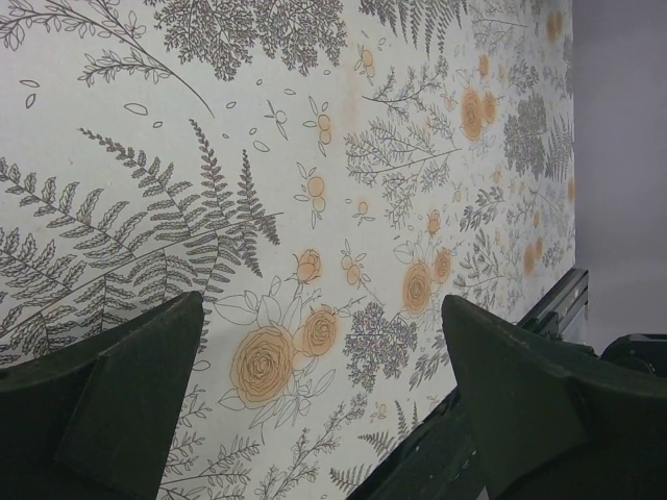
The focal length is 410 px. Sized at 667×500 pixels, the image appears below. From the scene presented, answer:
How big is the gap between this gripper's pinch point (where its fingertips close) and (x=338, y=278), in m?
0.094

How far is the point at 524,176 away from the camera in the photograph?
473mm

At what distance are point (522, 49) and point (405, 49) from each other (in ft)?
0.816

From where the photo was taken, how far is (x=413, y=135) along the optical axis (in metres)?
0.296

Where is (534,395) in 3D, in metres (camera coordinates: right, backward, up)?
(0.043, -0.083, -0.029)

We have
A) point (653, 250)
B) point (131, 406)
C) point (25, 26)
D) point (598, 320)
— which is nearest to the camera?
point (131, 406)

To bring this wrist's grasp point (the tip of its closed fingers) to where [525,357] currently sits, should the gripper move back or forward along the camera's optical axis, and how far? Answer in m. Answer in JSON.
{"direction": "back", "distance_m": 0.063}

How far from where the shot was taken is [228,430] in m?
0.192

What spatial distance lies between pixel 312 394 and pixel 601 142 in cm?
65.3

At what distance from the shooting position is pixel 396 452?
0.302 m

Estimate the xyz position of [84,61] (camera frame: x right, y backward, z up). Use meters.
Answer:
(-0.084, -0.141, 0.067)

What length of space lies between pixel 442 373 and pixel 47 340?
0.964 ft

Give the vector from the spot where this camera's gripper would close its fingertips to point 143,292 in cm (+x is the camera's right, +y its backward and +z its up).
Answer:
(-7.0, -1.0, 0.3)

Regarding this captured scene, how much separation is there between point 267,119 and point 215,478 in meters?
0.172

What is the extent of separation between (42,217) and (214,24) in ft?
0.353

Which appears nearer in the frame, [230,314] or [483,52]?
[230,314]

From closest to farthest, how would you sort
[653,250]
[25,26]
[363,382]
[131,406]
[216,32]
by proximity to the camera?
[131,406]
[25,26]
[216,32]
[363,382]
[653,250]

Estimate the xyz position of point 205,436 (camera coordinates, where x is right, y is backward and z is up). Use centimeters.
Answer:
(-5.4, -18.3, -8.2)

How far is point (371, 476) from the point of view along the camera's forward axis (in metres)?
0.279

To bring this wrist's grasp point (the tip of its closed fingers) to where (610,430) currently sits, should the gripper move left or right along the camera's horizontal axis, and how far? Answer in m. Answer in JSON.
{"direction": "right", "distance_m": 0.044}

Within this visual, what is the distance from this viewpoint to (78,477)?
0.078 m

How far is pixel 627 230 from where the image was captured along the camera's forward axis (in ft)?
2.132

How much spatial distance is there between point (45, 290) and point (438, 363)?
0.943 ft

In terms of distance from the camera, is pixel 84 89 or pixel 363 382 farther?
pixel 363 382

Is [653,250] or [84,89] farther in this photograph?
[653,250]

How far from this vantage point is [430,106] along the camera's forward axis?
1.021 feet

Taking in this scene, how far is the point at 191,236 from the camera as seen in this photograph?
174mm
